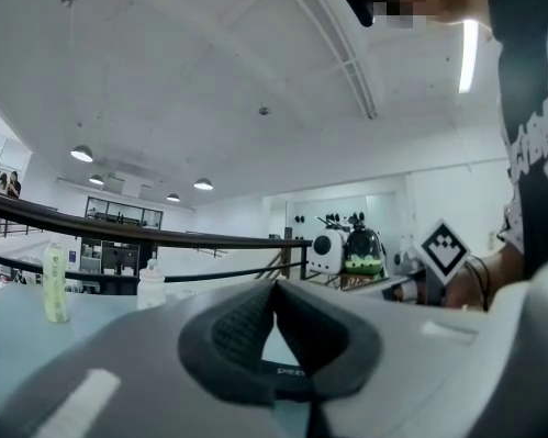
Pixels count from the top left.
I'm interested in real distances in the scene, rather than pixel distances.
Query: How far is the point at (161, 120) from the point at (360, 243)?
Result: 4.72 metres
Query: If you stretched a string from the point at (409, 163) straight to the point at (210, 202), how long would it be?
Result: 5.87 metres
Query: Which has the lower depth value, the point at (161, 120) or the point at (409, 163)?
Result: the point at (409, 163)
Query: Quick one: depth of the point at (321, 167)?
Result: 3.47 metres
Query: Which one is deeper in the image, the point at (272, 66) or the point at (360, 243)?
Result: the point at (272, 66)
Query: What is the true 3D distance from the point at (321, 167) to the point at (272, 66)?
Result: 2.23 metres
